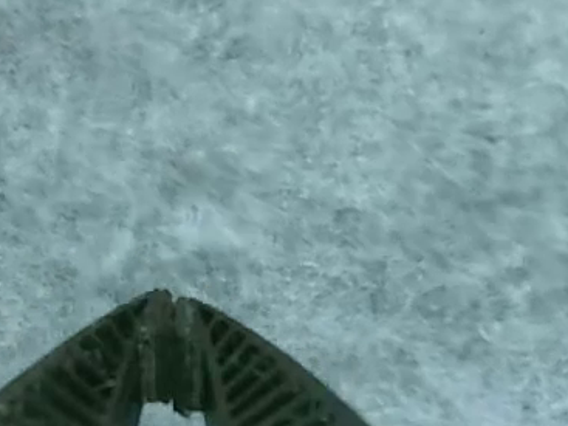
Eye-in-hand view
Is the spot at pixel (99,70) nearer to the camera than the spot at pixel (73,401), or the other way round?
Answer: spot at pixel (73,401)
Can you tell how far the spot at pixel (285,89) is from the camera in inches? Digits only.
Answer: 5.9
How far from the spot at pixel (99,70) is the spot at pixel (10,367) in inches? Digits only.
Answer: 2.7
what is distance of the spot at pixel (138,213) to the camera
(Unit: inches) Digits only.
Answer: 5.9
From this vantage point, how far off is the spot at pixel (418,27) in inches? Digits only.
Answer: 5.9
Find the distance between the spot at pixel (10,367) and the camera. (Unit: inches) Digits only.
Answer: 5.9
Depth of the spot at pixel (251,103) from the viewer in inches? Digits only.
Answer: 5.9
